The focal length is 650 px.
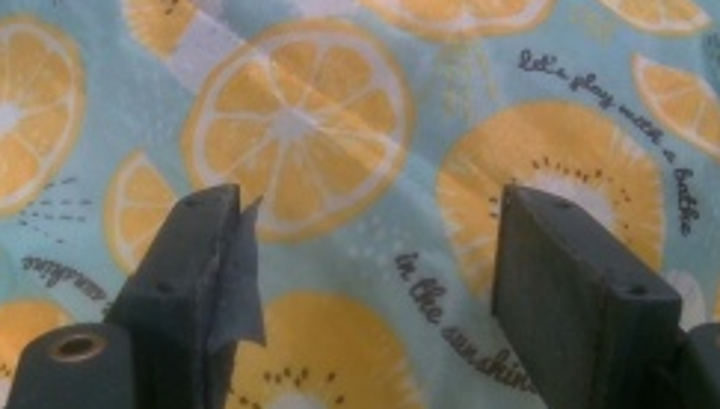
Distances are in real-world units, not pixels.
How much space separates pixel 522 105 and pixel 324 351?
0.220 ft

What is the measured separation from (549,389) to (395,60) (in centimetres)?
7.9

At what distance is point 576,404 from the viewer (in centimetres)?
8.0

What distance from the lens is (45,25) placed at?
15.0cm

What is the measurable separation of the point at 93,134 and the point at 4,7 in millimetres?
45

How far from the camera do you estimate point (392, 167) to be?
13.3 cm

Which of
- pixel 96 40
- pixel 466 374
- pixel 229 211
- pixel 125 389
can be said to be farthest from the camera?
pixel 96 40

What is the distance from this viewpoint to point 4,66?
150mm

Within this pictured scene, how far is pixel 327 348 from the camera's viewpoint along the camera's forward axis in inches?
4.91

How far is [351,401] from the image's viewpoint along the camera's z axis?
123 mm

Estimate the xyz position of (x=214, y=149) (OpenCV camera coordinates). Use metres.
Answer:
(-0.032, -0.012, 0.138)

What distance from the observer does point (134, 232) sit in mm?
131

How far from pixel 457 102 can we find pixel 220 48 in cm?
5.4

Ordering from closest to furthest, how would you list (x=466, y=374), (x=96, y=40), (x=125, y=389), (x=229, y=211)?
(x=125, y=389) < (x=229, y=211) < (x=466, y=374) < (x=96, y=40)

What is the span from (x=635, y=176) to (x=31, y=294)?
13.1 centimetres

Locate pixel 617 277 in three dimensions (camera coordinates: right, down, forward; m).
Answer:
(0.029, 0.008, 0.076)

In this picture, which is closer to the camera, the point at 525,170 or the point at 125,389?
the point at 125,389

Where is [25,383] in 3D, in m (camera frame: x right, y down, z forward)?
(-0.032, 0.017, 0.059)

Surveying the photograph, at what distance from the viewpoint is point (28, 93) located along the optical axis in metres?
0.147

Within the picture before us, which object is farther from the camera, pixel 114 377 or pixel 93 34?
pixel 93 34

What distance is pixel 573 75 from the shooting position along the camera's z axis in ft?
0.479

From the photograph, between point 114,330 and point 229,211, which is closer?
point 114,330

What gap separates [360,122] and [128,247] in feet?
0.177
